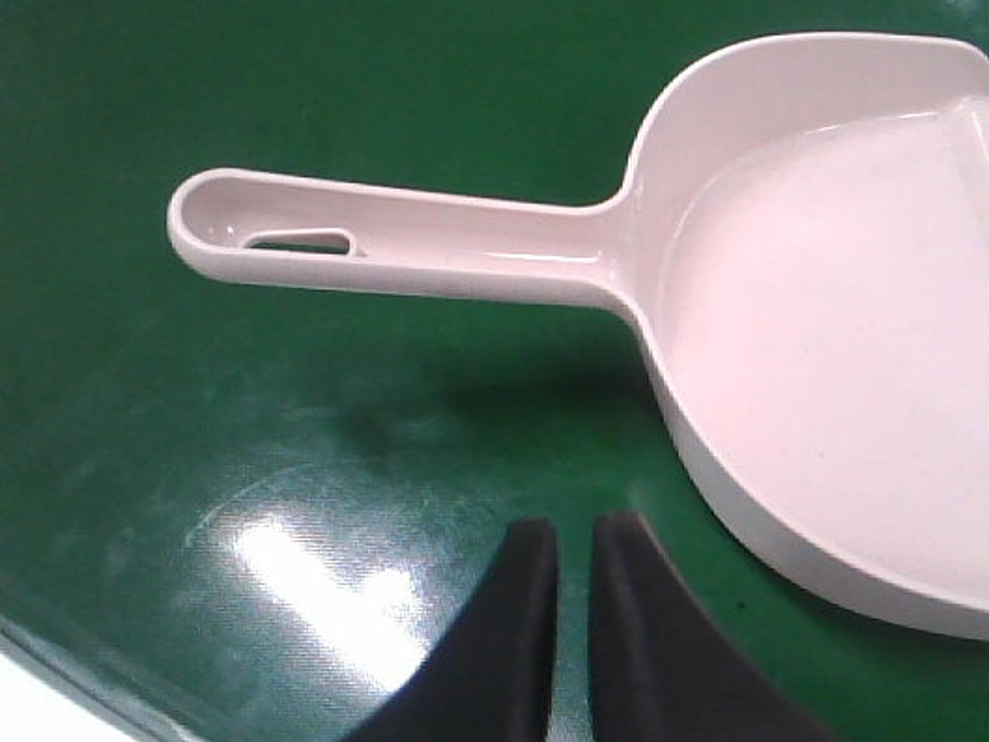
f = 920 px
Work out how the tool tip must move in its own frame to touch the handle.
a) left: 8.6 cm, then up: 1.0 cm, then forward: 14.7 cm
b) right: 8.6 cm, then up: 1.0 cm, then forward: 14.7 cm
a

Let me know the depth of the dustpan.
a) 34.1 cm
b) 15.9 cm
a

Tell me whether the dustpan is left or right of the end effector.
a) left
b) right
b

